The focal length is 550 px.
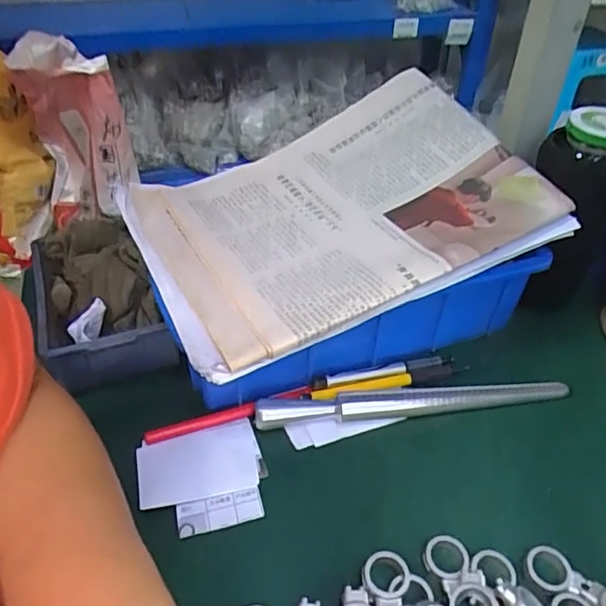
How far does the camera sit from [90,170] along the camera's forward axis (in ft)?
5.805

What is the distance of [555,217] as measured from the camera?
0.403 metres

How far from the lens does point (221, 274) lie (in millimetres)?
377

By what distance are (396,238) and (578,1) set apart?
8.17 inches

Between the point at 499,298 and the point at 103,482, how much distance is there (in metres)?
0.318

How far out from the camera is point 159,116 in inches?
99.98

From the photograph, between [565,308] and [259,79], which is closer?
[565,308]

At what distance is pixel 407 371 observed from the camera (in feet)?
1.427

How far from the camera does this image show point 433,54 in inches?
78.02

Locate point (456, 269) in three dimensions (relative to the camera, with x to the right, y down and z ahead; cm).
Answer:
(10.5, -2.3, 37.5)

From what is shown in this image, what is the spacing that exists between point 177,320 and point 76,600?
172 mm

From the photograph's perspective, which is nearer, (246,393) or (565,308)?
(246,393)

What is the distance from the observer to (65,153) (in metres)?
1.760

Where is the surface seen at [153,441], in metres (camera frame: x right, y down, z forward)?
(-0.106, 0.098, 0.390)

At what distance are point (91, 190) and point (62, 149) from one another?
15.5cm

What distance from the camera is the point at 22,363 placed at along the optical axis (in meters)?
0.278

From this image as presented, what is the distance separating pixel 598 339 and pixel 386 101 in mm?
276

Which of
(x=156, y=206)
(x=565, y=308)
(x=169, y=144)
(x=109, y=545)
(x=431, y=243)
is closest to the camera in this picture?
(x=109, y=545)

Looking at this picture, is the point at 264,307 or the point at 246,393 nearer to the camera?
the point at 264,307

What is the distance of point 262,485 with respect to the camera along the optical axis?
14.48 inches

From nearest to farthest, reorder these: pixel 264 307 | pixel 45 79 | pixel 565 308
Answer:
pixel 264 307 → pixel 565 308 → pixel 45 79

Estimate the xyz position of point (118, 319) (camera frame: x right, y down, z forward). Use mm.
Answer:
(-146, 13, 435)

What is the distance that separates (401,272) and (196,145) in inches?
90.36
